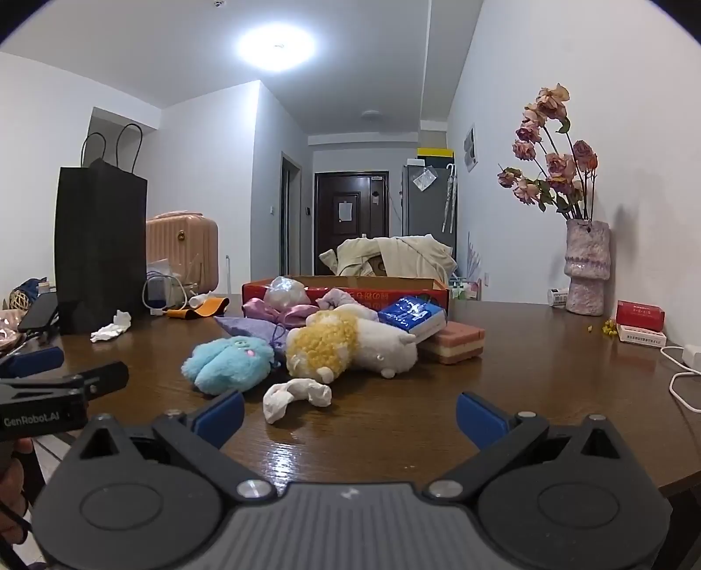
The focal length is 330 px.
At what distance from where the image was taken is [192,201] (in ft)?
9.619

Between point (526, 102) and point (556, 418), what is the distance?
1433mm

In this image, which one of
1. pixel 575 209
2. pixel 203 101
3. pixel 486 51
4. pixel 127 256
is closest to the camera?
pixel 127 256

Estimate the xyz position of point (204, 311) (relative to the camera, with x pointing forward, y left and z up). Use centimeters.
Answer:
(62.6, 30.5, 1.1)

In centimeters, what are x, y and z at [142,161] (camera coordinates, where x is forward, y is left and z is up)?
(292.1, 245.7, 182.3)

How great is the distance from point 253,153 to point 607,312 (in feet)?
10.166

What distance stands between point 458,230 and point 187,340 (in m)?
2.980

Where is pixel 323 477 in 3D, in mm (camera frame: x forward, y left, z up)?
(172, 16, -93)

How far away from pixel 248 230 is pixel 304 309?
279.6cm

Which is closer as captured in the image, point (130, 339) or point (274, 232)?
point (130, 339)

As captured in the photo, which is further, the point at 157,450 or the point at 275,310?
the point at 275,310

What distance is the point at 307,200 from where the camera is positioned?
4663 millimetres

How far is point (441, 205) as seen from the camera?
306.1 cm

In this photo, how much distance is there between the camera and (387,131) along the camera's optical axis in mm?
4271

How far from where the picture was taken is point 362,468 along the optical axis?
0.180 metres

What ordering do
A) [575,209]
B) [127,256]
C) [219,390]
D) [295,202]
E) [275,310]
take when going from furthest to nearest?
[295,202] > [575,209] > [127,256] > [275,310] > [219,390]

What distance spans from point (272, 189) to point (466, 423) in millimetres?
3673

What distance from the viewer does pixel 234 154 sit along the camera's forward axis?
279.3 centimetres

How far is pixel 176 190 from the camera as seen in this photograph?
293.2 cm

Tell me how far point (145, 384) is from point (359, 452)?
0.765ft

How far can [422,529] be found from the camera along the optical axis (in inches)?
1.75

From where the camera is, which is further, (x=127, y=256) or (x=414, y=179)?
(x=414, y=179)

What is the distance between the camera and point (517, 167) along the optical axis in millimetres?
1305
